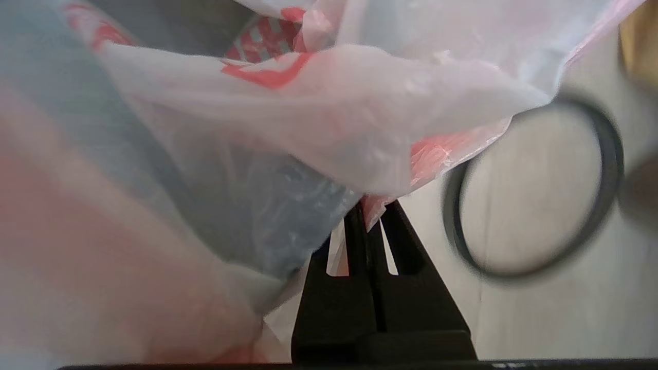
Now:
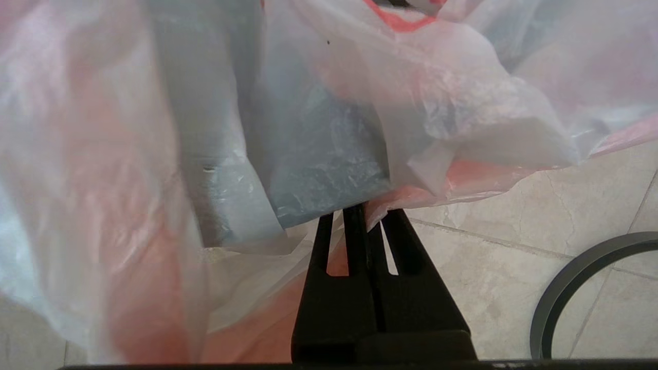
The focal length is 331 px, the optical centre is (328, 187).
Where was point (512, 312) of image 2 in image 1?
[419, 213]
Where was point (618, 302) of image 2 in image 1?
[509, 167]
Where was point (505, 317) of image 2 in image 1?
[414, 220]
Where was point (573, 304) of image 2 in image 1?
[470, 185]
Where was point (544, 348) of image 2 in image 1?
[457, 234]
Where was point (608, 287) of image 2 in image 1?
[495, 157]
